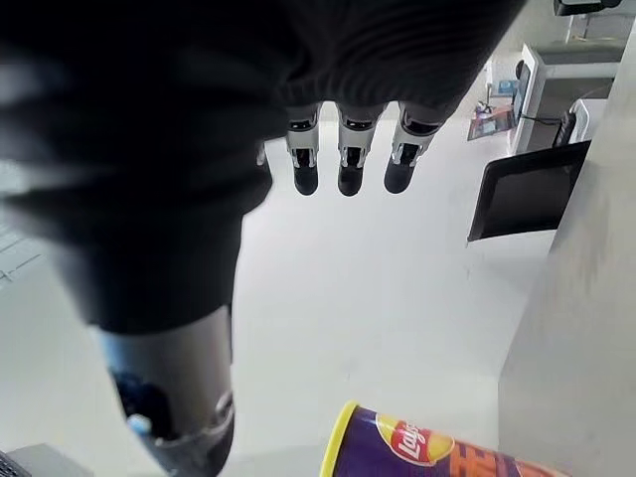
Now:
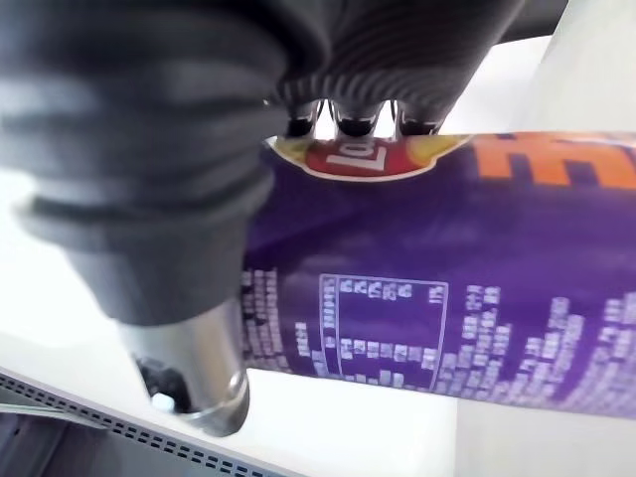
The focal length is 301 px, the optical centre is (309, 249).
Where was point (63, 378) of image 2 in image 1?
out of view
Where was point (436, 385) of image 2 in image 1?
out of view
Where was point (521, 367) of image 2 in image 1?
out of view
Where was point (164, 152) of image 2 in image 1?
on the gripper
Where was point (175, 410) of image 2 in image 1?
on the gripper
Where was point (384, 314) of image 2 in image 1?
out of view
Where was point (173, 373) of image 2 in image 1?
on the gripper
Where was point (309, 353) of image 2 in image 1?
out of view
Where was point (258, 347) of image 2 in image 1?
out of view
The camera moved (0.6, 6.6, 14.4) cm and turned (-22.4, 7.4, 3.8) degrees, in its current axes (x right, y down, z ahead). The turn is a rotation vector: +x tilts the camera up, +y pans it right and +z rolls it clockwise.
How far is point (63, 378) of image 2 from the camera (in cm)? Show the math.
Match in image 1: out of view, so can't triangulate
Estimated depth ≈ 62.9 cm
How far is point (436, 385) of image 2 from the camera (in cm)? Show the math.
Match in image 1: out of view, so can't triangulate
Estimated depth ≈ 8.0 cm
